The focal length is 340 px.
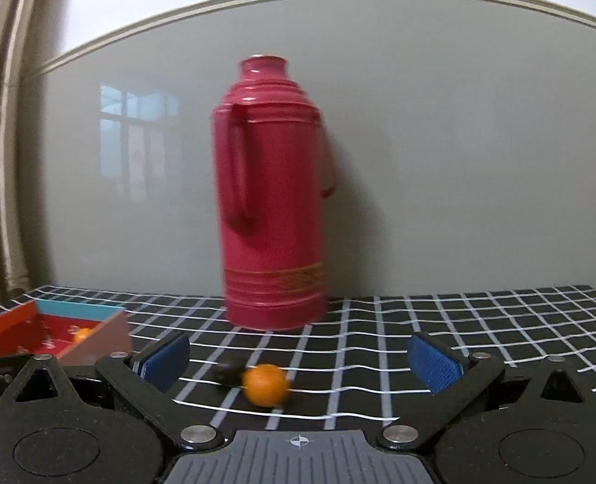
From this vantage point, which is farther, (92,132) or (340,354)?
(92,132)

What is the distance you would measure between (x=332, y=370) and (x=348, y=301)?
196 mm

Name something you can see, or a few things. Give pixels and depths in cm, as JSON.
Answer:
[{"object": "box", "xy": [14, 325], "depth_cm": 31.8}]

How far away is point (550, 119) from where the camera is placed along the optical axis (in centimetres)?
45.3

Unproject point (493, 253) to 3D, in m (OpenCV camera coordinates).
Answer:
(0.323, 0.018, 0.505)

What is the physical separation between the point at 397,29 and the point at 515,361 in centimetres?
51.8

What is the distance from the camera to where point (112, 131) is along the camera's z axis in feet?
1.95

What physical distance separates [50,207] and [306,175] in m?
0.63

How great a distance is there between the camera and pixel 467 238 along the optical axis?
0.51 m

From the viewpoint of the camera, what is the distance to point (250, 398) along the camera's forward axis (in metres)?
0.26

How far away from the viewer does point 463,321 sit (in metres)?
0.41

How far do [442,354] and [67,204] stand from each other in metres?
0.78

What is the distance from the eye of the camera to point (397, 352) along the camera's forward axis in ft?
1.15

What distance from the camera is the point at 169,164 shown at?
0.58m

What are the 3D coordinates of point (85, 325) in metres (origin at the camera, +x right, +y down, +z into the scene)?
(-0.264, 0.102, 0.361)

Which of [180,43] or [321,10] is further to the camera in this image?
[180,43]

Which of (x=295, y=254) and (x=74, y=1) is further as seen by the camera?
(x=74, y=1)

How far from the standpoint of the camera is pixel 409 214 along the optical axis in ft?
1.72
